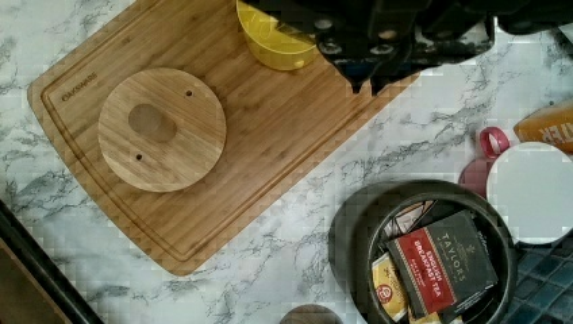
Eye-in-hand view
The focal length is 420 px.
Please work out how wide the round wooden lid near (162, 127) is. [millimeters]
140

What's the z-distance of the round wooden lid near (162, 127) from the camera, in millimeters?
425

